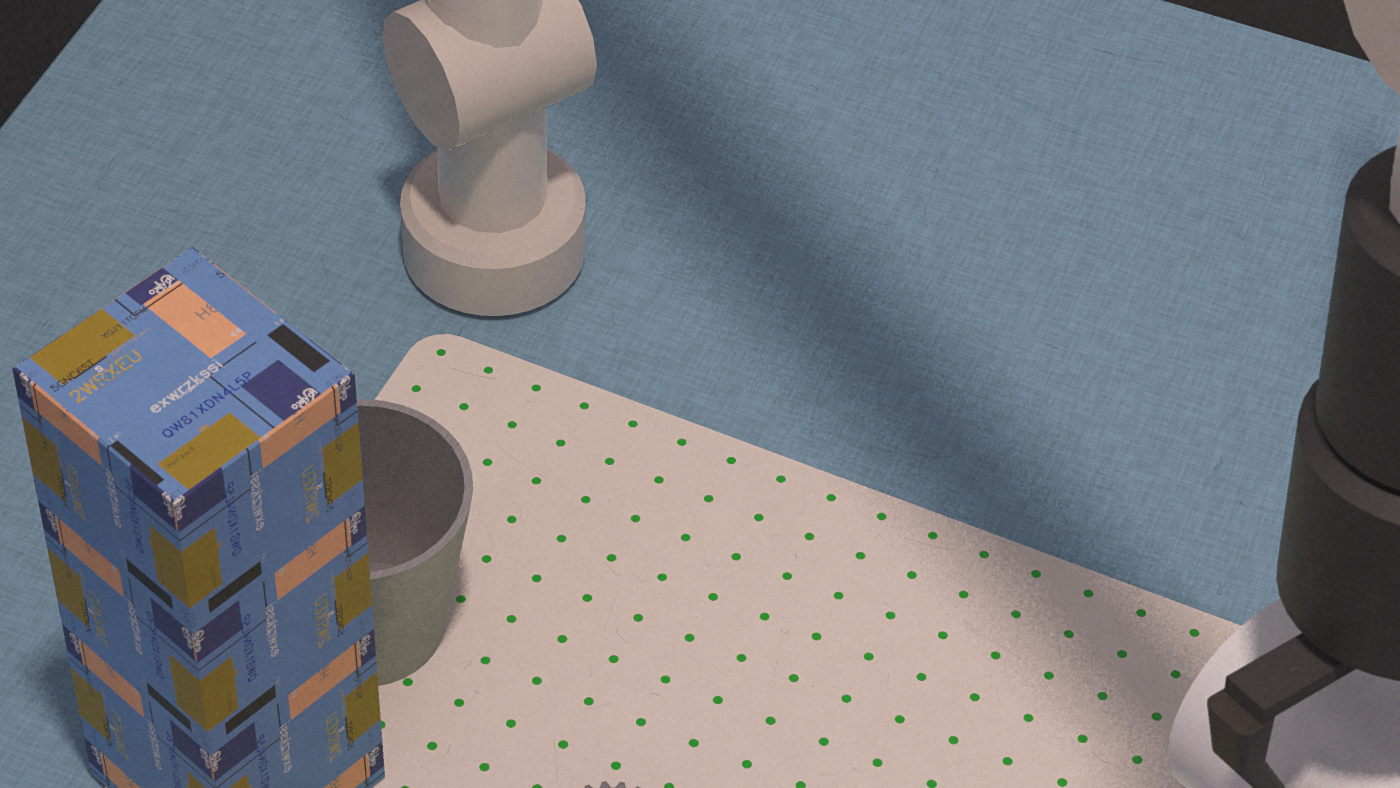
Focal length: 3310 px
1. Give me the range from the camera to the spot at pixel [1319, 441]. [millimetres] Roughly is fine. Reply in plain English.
It's about 818 mm away.
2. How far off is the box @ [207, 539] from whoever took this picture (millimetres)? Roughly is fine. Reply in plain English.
Depth: 976 mm.
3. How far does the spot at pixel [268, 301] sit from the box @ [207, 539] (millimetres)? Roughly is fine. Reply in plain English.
Approximately 331 mm.
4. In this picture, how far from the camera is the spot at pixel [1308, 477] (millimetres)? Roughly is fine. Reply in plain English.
About 820 mm from the camera.
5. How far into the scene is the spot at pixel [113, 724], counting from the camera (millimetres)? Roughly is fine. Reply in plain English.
Looks like 1100 mm.
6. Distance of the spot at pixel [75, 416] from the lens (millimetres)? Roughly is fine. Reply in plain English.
Approximately 972 mm.
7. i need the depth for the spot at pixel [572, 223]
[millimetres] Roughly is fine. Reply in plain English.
1283 mm or so.
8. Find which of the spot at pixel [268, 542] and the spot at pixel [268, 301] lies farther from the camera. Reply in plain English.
The spot at pixel [268, 301] sits farther back.
